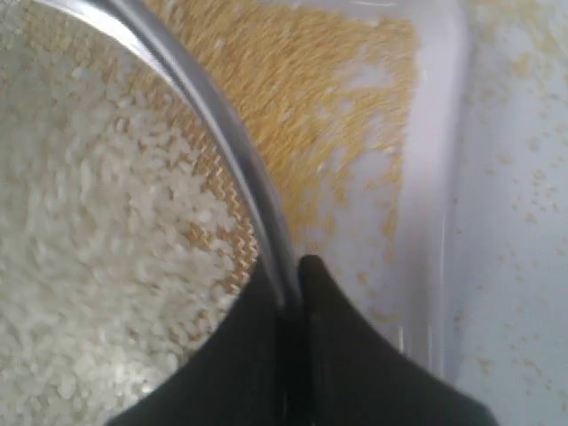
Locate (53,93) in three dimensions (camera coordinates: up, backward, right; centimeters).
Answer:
(2.9, -12.5, -6.5)

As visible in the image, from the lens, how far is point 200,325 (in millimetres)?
135

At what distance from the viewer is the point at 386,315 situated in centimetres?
19.6

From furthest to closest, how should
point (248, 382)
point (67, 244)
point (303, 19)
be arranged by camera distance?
point (303, 19) → point (67, 244) → point (248, 382)

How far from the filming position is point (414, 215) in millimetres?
191

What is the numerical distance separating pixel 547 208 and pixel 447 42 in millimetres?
82

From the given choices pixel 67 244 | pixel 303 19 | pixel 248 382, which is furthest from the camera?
pixel 303 19

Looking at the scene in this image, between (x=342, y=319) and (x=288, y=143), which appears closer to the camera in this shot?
(x=342, y=319)

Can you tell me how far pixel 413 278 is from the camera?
194mm

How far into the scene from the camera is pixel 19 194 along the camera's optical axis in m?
0.13

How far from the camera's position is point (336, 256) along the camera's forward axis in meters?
0.19

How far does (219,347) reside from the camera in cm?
8.1

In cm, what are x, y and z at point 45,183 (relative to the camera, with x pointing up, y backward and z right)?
(0.3, -12.6, -6.8)

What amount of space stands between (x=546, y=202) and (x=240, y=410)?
0.572ft

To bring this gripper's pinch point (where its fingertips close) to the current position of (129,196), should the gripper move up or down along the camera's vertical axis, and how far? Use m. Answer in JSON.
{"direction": "up", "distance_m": 0.031}

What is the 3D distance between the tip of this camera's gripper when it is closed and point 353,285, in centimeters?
8.2

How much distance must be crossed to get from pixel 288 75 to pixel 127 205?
0.09 metres

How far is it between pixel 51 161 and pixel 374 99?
122 millimetres

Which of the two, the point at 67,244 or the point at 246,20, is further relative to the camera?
the point at 246,20

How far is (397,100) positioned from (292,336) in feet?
0.40

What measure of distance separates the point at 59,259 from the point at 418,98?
14.8 centimetres

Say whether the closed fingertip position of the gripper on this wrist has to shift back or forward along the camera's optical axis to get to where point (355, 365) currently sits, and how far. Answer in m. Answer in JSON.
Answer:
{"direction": "back", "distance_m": 0.043}

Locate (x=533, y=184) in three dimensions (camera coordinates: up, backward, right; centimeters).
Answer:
(0.5, -18.7, 10.6)

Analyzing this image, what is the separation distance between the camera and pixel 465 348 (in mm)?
197

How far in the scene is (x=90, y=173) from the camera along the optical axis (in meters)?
0.13

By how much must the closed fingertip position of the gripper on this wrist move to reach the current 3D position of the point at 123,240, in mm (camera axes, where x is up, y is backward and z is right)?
(19, -8, -46)
